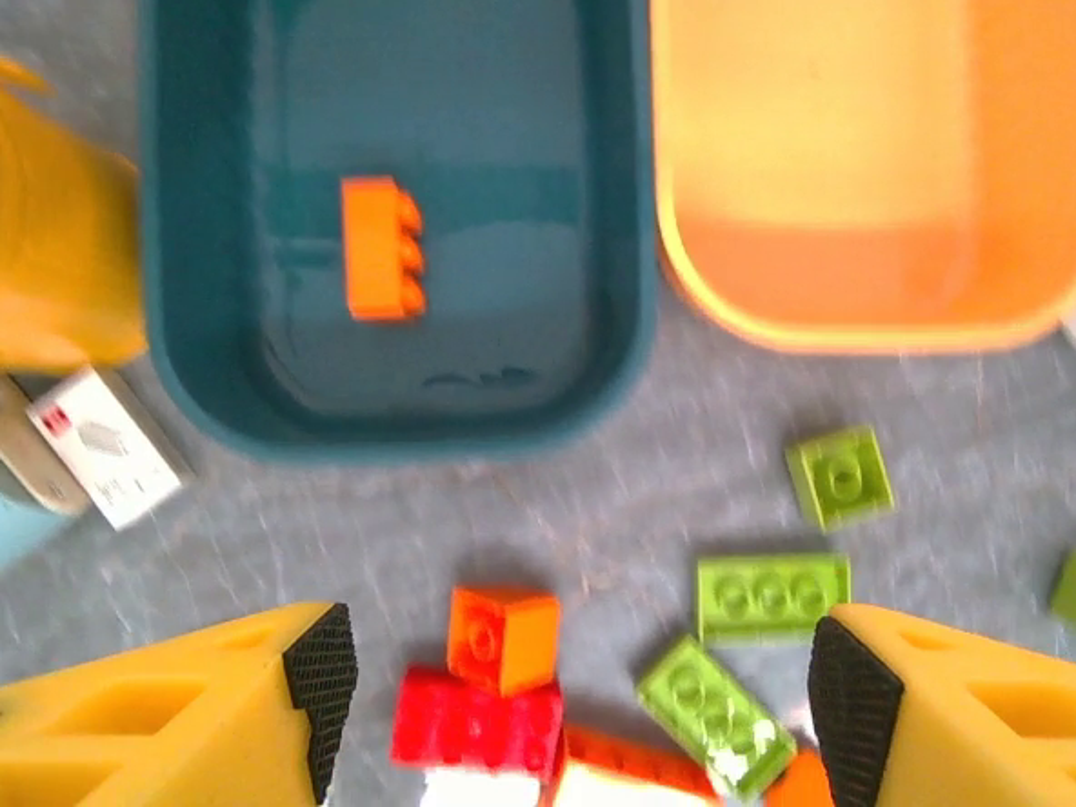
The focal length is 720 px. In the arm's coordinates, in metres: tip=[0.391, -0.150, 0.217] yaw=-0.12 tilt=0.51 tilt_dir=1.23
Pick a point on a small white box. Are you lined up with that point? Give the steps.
Small white box: at (108, 448)
Where the gripper would land: (527, 480)
Error right in the picture: about -0.160 m
Error up in the picture: about 0.016 m
Picture right, in the arm's axes = (cos(yaw), sin(yaw)) = (cos(-0.12), sin(-0.12)) = (0.993, -0.120)
Picture up, in the arm's axes = (-sin(yaw), cos(yaw)) = (0.120, 0.993)
Move = error right * picture right + error up * picture up = -0.160 * (0.993, -0.120) + 0.016 * (0.120, 0.993) = (-0.157, 0.035) m
Goal = tip + move = (0.391, -0.150) + (-0.157, 0.035) = (0.234, -0.115) m
Distance to move = sqrt((-0.157)^2 + 0.035^2) = 0.161 m
Lined up (within 0.02 m)? 0.161 >= 0.02, so no
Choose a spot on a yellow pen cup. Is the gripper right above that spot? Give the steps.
Yellow pen cup: at (55, 228)
Where the gripper would land: (527, 480)
Error right in the picture: about -0.141 m
Error up in the picture: about 0.085 m
Picture right, in the arm's axes = (cos(yaw), sin(yaw)) = (cos(-0.12), sin(-0.12)) = (0.993, -0.120)
Picture up, in the arm's axes = (-sin(yaw), cos(yaw)) = (0.120, 0.993)
Move = error right * picture right + error up * picture up = -0.141 * (0.993, -0.120) + 0.085 * (0.120, 0.993) = (-0.130, 0.101) m
Goal = tip + move = (0.391, -0.150) + (-0.130, 0.101) = (0.261, -0.049) m
Distance to move = sqrt((-0.130)^2 + 0.101^2) = 0.165 m
Lined up (within 0.02 m)? 0.165 >= 0.02, so no
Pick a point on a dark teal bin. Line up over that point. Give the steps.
Dark teal bin: at (617, 208)
Where the gripper would land: (527, 480)
Error right in the picture: about 0.033 m
Error up in the picture: about 0.105 m
Picture right, in the arm's axes = (cos(yaw), sin(yaw)) = (cos(-0.12), sin(-0.12)) = (0.993, -0.120)
Picture up, in the arm's axes = (-sin(yaw), cos(yaw)) = (0.120, 0.993)
Move = error right * picture right + error up * picture up = 0.033 * (0.993, -0.120) + 0.105 * (0.120, 0.993) = (0.045, 0.100) m
Goal = tip + move = (0.391, -0.150) + (0.045, 0.100) = (0.436, -0.050) m
Distance to move = sqrt(0.045^2 + 0.100^2) = 0.110 m
Lined up already (within 0.02 m)? 0.110 >= 0.02, so no
